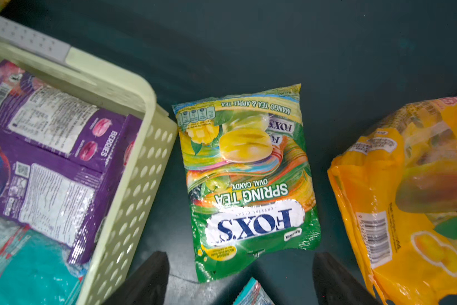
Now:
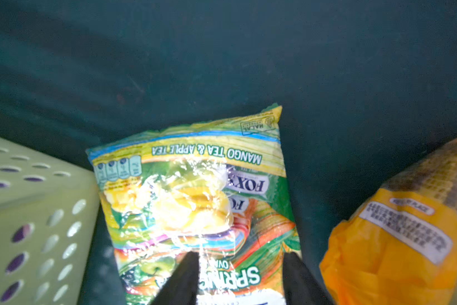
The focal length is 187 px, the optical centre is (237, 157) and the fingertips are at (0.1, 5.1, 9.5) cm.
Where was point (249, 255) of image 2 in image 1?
[281, 175]
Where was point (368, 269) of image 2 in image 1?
[355, 165]
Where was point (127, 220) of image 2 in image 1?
[200, 149]
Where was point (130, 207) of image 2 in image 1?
[204, 140]
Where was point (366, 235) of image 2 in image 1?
[353, 156]
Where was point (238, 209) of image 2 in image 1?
[275, 143]
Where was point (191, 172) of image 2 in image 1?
[247, 118]
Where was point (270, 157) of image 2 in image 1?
[295, 111]
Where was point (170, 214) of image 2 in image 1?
[230, 145]
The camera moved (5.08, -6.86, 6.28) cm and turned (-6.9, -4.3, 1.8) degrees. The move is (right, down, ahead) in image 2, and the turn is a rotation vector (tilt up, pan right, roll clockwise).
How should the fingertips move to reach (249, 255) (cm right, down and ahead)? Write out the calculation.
In image 1: (281, 175)
Lens distortion: small
With the camera's turn undone = (281, 175) rotated by (6.9, 4.3, -1.8) degrees = (296, 151)
Parallax in y = 151 - 255 = -104 px
Pixels from centre = 151 - 157 = -6 px
Depth = (focal length * move down - pixels from centre * move ahead) / parallax = (187 * (-6.86) - (-6) * 6.28) / (-104) = (-1282.82 - (-37.68)) / (-104) = -1245.14 / (-104) = 12.0 cm
Right of the camera ~ 0.8 cm
Down from the camera ~ 5.8 cm
From the fingertips = (right, down, depth) - fingertips = (0.8, 5.8, 12.0) - (0.1, 5.1, 9.5) = (0.7, 0.7, 2.5) cm
Between the fingers? no
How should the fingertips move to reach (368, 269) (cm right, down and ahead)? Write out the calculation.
In image 1: (355, 165)
Lens distortion: small
With the camera's turn undone = (355, 165) rotated by (6.9, 4.3, -1.8) degrees = (376, 138)
Parallax in y = 138 - 269 = -131 px
Pixels from centre = 138 - 157 = -19 px
Depth = (focal length * move down - pixels from centre * move ahead) / parallax = (187 * (-6.86) - (-19) * 6.28) / (-131) = (-1282.82 - (-119.32)) / (-131) = -1163.5 / (-131) = 8.9 cm
Right of the camera ~ 6.2 cm
Down from the camera ~ 5.0 cm
From the fingertips = (right, down, depth) - fingertips = (6.2, 5.0, 8.9) - (0.1, 5.1, 9.5) = (6.1, -0.1, -0.6) cm
Between the fingers? no
